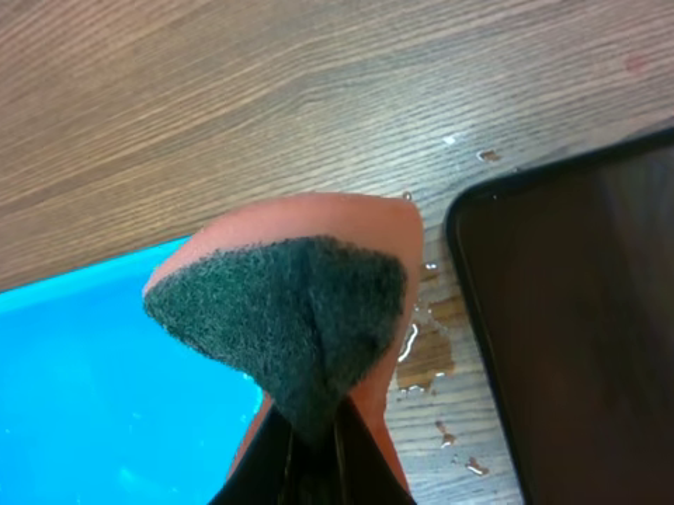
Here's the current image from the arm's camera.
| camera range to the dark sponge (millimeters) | 83 |
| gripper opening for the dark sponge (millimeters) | 34 |
